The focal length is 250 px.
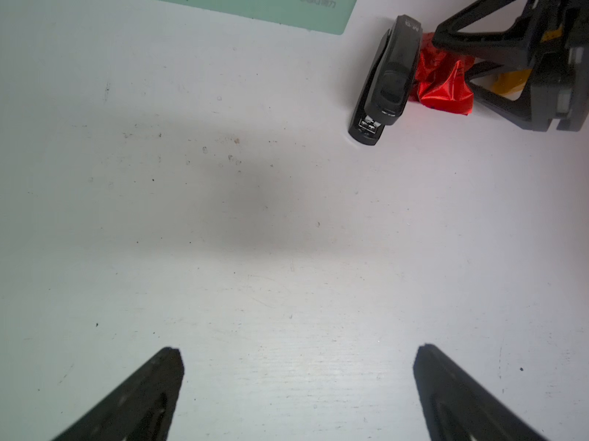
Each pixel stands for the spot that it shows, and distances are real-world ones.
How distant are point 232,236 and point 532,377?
313 millimetres

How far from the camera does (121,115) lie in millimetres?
206

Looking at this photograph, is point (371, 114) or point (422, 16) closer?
point (371, 114)

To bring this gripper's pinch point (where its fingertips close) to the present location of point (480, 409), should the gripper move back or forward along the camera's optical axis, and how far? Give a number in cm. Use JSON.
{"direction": "back", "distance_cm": 3.3}

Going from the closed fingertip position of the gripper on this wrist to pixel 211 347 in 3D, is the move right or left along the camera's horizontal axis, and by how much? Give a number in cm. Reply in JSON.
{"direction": "left", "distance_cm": 6.9}

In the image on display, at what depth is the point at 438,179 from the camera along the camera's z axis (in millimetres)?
238

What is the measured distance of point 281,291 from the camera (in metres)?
0.210

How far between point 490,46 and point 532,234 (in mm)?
184

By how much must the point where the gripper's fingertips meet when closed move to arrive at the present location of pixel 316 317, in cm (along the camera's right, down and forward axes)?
(1.6, 2.9, 11.7)

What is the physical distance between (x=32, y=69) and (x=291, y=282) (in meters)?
0.262

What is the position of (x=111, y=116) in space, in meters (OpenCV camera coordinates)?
(-0.149, -0.079, 0.205)

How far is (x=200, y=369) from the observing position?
0.198 meters

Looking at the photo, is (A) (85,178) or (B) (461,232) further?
(B) (461,232)

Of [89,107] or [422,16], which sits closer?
[89,107]

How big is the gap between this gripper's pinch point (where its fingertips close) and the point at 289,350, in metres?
0.124

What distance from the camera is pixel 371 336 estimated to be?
8.56 inches

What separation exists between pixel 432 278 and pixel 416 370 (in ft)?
0.512

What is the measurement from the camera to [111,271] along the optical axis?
19.6cm

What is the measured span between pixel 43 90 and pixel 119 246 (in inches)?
5.17

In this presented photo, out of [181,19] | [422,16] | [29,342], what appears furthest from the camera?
[422,16]

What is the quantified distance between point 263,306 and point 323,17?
24.3 centimetres

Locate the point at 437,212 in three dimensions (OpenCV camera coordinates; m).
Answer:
(0.138, -0.007, 0.235)

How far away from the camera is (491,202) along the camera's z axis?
24.4 cm

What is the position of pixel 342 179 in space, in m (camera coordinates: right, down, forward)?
(0.044, -0.036, 0.225)

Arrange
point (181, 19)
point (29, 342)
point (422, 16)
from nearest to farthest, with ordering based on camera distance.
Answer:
point (29, 342) < point (181, 19) < point (422, 16)

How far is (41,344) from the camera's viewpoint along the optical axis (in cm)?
18.7

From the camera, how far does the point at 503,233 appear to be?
0.796 ft
